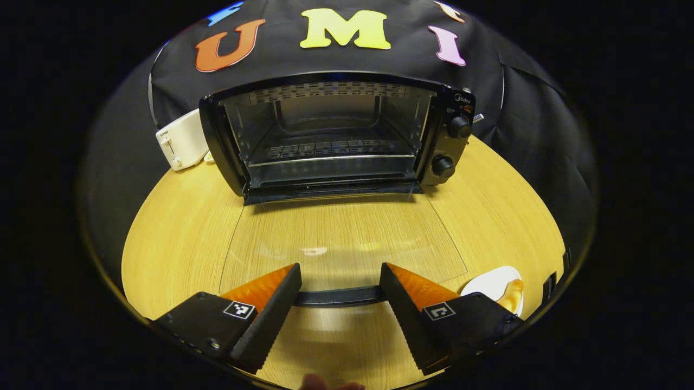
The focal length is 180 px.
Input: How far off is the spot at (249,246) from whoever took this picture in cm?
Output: 18.4
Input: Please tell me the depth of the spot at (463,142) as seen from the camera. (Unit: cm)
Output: 17.5
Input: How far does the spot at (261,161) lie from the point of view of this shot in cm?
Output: 22.5
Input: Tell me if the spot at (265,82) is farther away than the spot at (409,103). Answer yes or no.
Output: No.
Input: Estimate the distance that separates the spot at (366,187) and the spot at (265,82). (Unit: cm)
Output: 18.6
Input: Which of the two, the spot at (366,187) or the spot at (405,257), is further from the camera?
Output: spot at (366,187)
